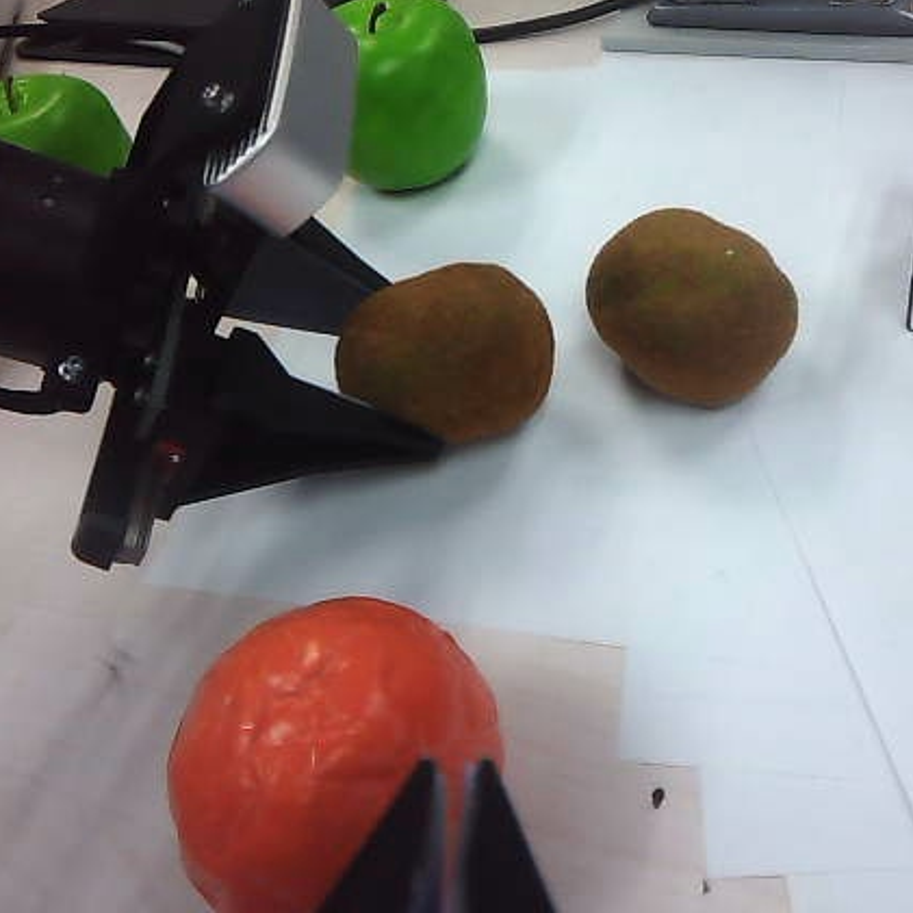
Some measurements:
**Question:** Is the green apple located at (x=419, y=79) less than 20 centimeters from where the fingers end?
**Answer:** Nope.

